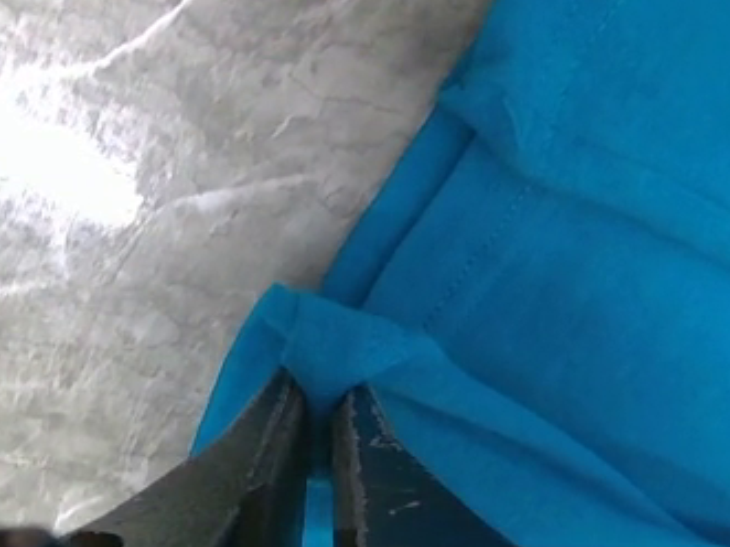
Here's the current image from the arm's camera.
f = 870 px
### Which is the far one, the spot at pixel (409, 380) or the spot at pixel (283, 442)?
The spot at pixel (409, 380)

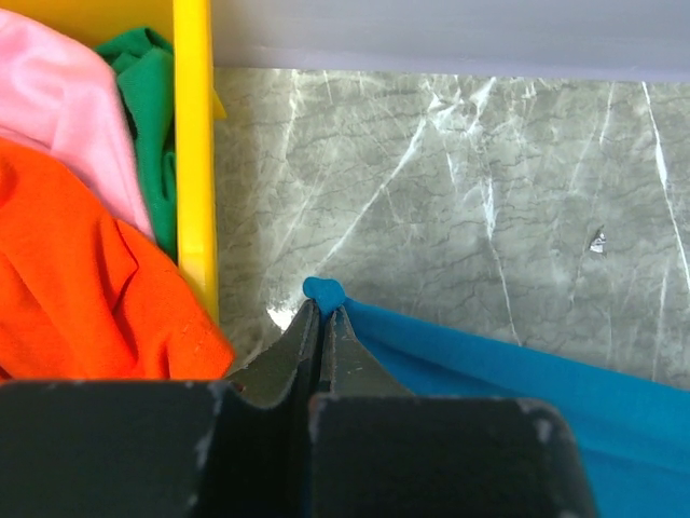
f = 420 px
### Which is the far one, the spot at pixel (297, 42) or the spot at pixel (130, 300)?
The spot at pixel (297, 42)

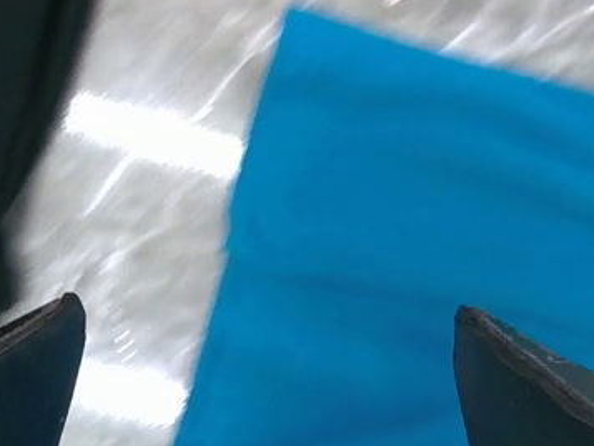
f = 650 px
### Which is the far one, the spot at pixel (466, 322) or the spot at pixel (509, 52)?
The spot at pixel (509, 52)

